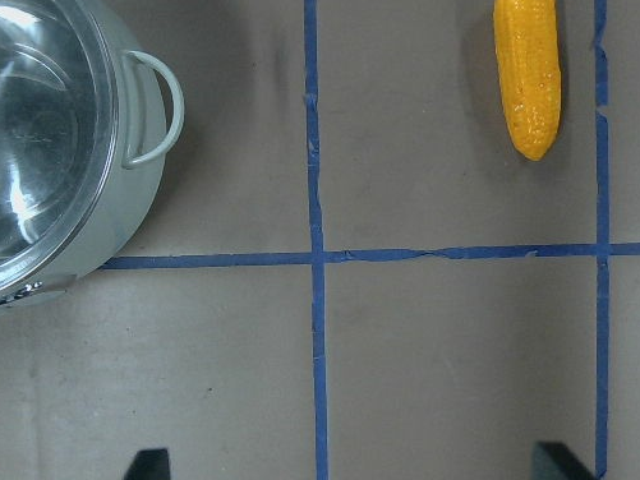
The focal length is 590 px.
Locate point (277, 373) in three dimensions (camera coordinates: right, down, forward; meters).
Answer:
(-0.035, 0.112, 0.495)

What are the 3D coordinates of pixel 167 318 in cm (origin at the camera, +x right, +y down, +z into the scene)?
(-12.7, 6.6, 49.2)

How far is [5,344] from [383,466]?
33.5 centimetres

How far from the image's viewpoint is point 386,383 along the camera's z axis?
1.628 feet

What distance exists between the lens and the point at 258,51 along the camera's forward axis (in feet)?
1.58

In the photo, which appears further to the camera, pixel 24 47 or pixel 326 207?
pixel 326 207

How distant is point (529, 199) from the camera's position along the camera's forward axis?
0.49 m

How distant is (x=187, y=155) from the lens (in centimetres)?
48.6

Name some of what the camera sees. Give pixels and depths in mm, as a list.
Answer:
- corn [528,67]: 451 mm

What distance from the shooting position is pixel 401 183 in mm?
488

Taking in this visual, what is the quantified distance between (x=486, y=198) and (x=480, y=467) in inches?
8.94

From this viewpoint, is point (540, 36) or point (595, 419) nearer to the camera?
point (540, 36)

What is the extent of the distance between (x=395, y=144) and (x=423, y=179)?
0.120 feet

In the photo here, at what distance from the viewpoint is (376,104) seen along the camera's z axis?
1.591 feet

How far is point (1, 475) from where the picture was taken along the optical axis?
497 millimetres

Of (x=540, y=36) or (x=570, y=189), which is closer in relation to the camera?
(x=540, y=36)

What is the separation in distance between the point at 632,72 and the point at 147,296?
44.0cm

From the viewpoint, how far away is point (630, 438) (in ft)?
1.64
